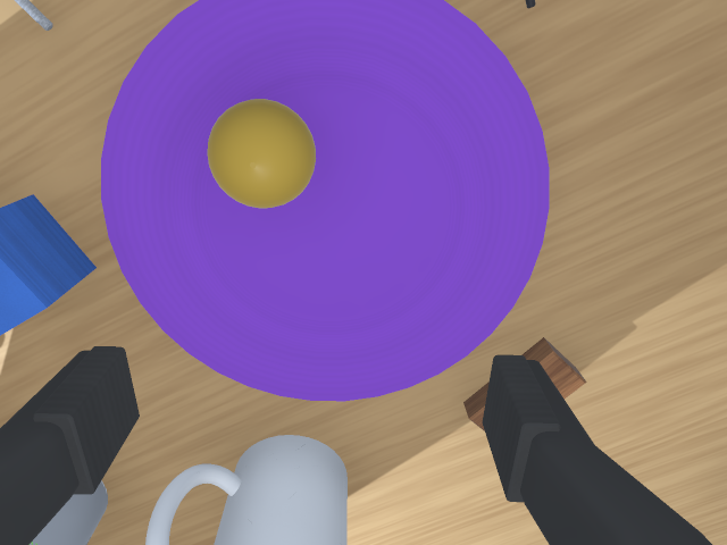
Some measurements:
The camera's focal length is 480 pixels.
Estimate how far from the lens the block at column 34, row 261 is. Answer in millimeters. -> 209 mm.
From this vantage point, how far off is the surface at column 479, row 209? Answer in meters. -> 0.226 m.
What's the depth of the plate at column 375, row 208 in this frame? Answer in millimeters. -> 230 mm.
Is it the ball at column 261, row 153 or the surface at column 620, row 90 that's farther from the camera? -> The surface at column 620, row 90.
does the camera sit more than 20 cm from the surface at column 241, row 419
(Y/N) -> Y.
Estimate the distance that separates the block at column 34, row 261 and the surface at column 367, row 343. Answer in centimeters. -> 15.7 cm.
